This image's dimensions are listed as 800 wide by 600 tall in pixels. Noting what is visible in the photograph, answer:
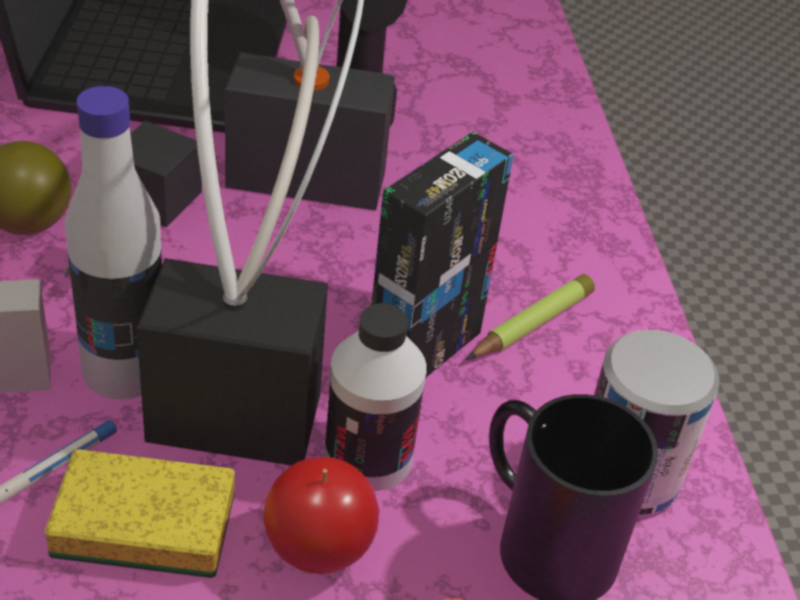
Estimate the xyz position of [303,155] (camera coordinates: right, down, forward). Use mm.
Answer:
(-78, -117, 1050)

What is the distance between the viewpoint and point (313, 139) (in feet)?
3.406

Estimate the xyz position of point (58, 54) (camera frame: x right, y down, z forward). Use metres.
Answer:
(-0.313, -0.225, 1.185)

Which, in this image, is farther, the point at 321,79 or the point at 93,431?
the point at 321,79

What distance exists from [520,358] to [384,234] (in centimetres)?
18.0

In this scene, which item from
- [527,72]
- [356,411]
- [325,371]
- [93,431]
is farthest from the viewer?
[527,72]

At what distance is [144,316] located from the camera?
0.807m

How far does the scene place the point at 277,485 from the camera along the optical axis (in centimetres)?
79.3

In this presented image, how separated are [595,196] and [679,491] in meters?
0.332

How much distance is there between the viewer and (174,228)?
1042 mm

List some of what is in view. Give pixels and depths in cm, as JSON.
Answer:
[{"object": "sponge", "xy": [141, 513], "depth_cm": 80.2}, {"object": "marker", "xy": [535, 316], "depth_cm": 98.1}]

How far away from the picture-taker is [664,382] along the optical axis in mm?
810

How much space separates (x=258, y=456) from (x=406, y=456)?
100 mm

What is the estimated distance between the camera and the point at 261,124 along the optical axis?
3.395 ft

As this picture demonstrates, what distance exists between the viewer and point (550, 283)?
3.394ft

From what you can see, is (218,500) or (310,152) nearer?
(218,500)

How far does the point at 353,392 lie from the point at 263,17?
1.895 feet

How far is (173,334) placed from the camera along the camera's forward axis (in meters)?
0.801
